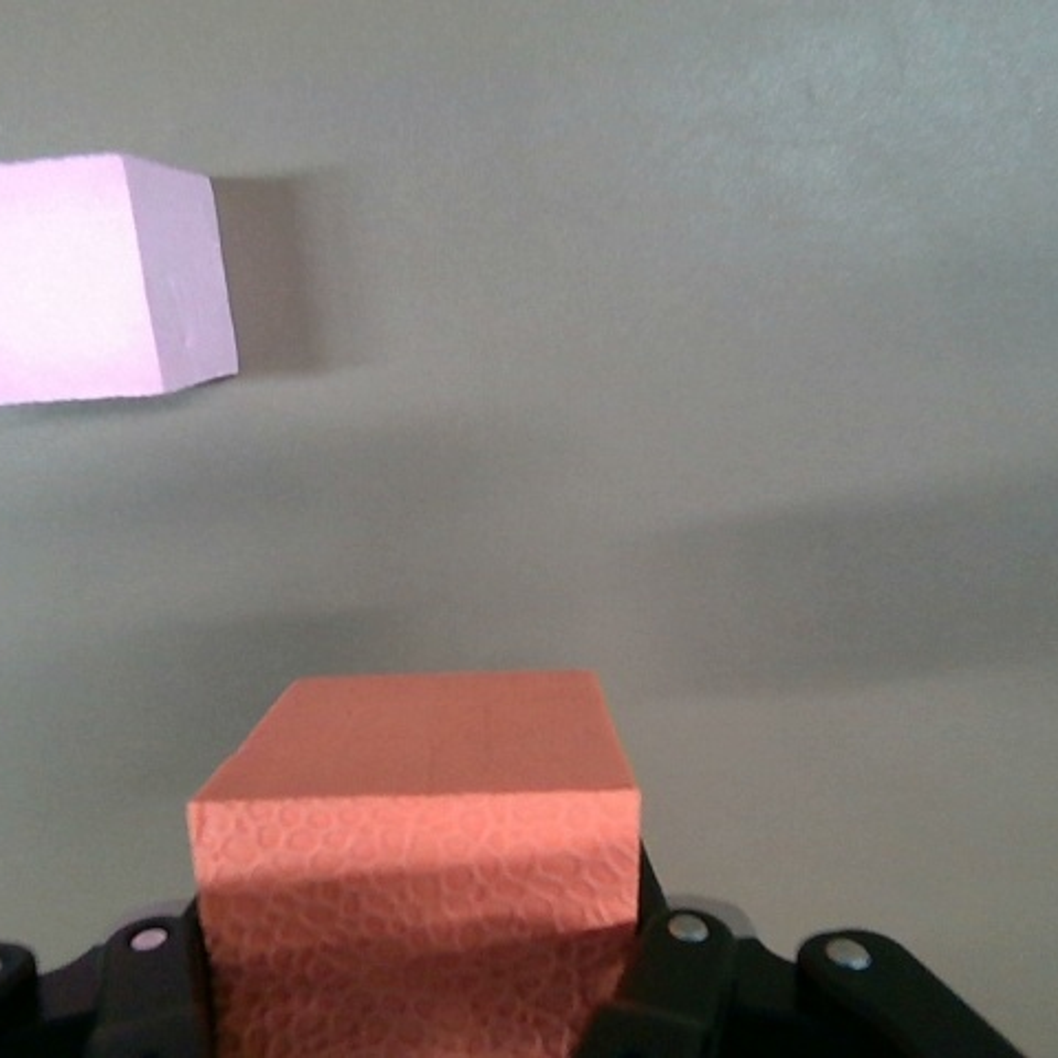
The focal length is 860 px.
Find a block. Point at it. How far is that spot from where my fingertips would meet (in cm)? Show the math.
Where the fingertips would meet: pixel (442, 843), depth ≈ 16.4 cm
Block: pixel (417, 843), depth ≈ 12.1 cm
Ahead = object depth - fingertip depth = 12.1 - 16.4 = -4.3 cm
Right of the fingertips ≈ -0.1 cm
Down from the fingertips ≈ -1.6 cm
Distance = √(ahead² + right² + down²) = √((-4.3)² + (-0.1)² + (-1.6)²) = 4.6 cm
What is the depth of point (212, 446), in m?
0.30
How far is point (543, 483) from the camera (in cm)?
29.3
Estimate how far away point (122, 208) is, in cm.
22.0
